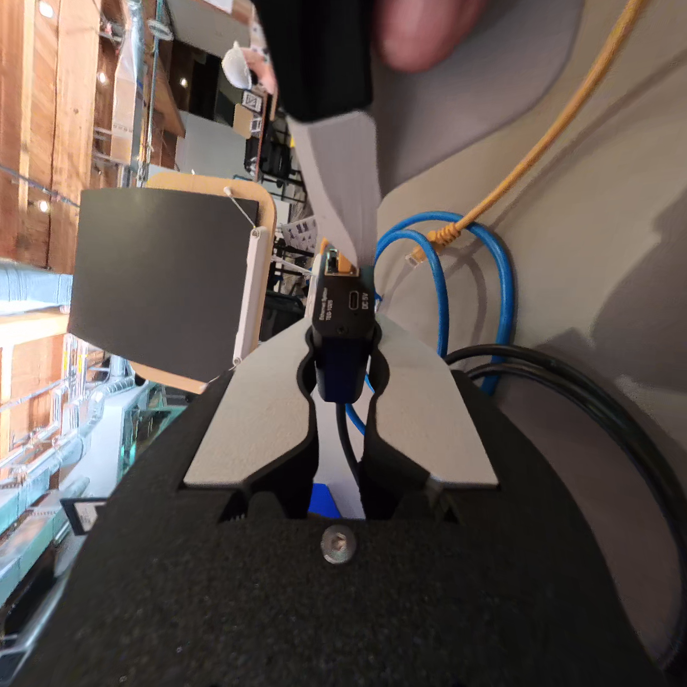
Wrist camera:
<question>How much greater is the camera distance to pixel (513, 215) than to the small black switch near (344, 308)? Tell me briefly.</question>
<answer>Around 2 in deeper.</answer>
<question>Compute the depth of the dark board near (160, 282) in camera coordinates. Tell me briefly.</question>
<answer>18 in or so.</answer>
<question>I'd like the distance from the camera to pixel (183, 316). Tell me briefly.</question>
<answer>About 18 in from the camera.</answer>
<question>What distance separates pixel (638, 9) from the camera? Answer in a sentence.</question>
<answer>That's 4 in.</answer>
